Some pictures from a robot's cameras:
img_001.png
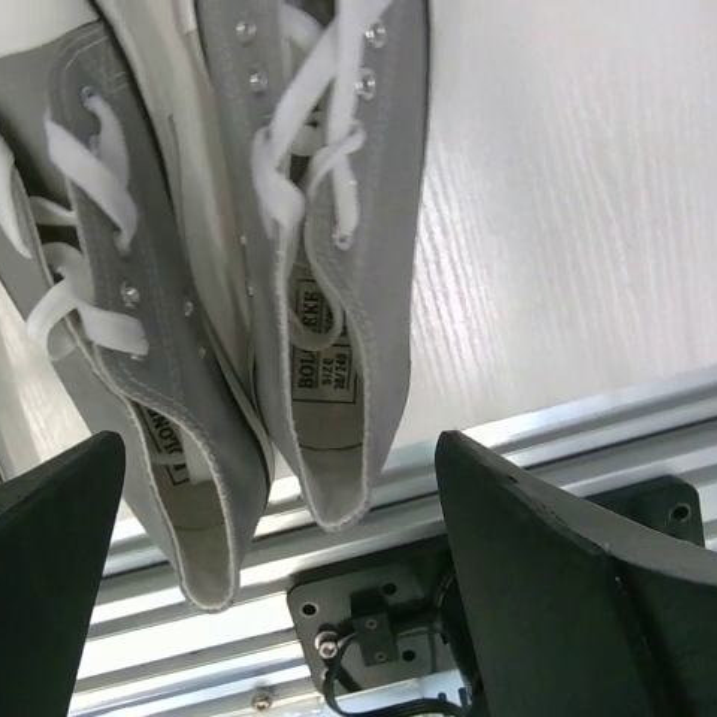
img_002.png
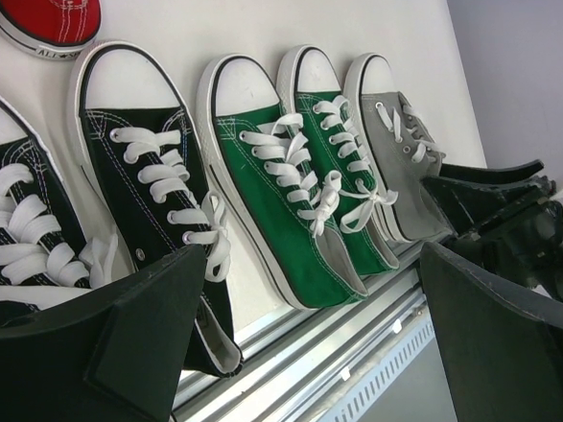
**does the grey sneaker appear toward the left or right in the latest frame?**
right

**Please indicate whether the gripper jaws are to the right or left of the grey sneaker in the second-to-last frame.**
right

